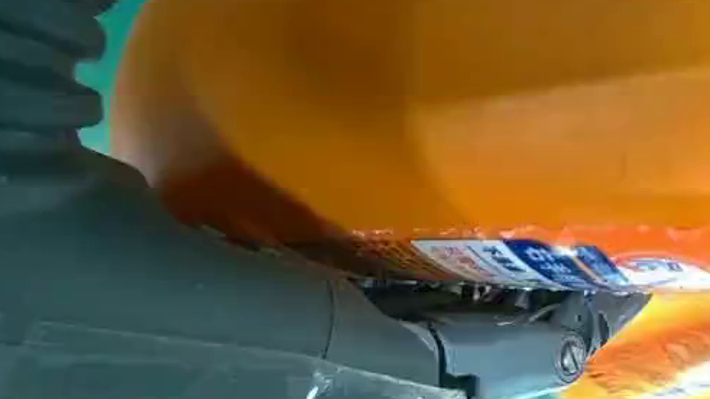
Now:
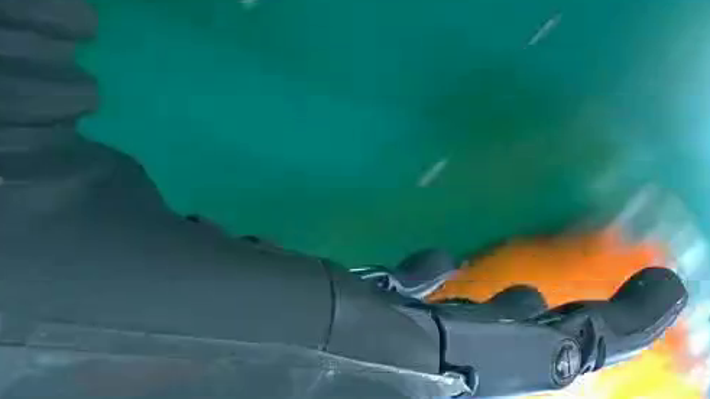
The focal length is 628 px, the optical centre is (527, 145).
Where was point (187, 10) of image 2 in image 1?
out of view
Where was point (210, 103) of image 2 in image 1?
out of view
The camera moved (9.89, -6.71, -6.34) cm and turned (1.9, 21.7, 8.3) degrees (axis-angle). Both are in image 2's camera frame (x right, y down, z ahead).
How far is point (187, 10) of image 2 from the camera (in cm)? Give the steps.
Same point in image 1: out of view, so can't triangulate
Depth by eye ≈ 15.2 cm
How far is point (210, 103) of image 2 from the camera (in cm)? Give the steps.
Same point in image 1: out of view, so can't triangulate
Depth by eye ≈ 17.5 cm
